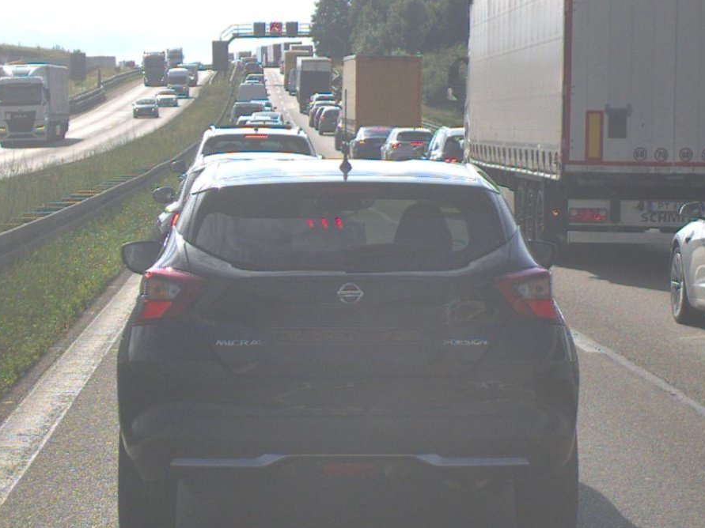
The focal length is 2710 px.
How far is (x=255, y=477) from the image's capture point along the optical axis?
9777 millimetres

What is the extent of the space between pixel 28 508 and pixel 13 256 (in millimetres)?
10905

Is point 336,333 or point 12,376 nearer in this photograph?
point 336,333

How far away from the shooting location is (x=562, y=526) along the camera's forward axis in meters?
10.0

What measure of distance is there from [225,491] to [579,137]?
2082 cm

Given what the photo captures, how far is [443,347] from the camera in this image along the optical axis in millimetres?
9809

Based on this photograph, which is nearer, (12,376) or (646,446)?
(646,446)

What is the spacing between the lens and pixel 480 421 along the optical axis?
9.73 m

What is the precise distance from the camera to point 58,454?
13.3 meters

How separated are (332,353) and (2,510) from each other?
2.24 metres

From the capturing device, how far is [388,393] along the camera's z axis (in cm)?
972

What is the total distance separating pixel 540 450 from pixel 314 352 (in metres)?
0.88

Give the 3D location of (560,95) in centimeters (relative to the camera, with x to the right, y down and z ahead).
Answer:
(257, -206, 3342)

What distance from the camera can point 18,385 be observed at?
16.3 m

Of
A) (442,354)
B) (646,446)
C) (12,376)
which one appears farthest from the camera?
(12,376)

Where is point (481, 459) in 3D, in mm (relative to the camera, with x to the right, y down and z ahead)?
(459, 692, 9697)

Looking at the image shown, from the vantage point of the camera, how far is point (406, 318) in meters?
9.72

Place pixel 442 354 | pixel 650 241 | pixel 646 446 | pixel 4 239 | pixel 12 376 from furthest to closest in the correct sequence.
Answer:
pixel 650 241, pixel 4 239, pixel 12 376, pixel 646 446, pixel 442 354

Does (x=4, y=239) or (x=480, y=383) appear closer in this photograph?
(x=480, y=383)

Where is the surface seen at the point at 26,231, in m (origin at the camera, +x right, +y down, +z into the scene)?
(-2.83, -0.27, 23.46)

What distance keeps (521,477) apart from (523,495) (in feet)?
1.46

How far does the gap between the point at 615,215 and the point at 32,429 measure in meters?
17.1

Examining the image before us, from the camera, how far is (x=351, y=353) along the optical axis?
32.1 feet
